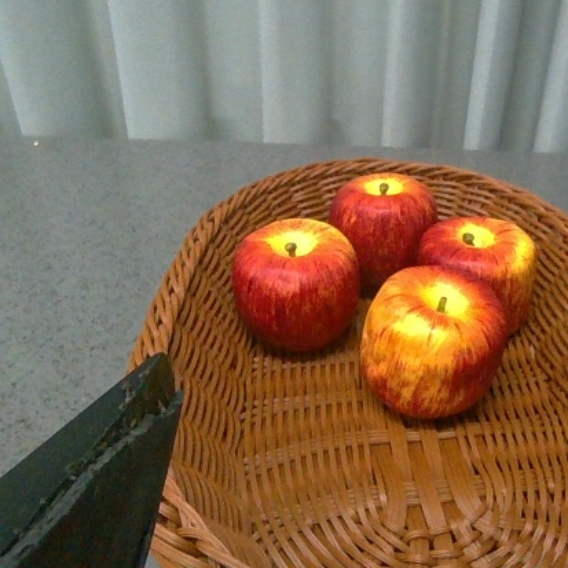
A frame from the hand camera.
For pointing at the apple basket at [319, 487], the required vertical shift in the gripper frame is down.
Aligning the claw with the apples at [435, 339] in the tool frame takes 1.2 inches to the right and 3.4 inches down.
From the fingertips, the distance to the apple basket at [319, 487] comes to 6.3 inches.
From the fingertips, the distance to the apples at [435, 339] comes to 5.7 inches.
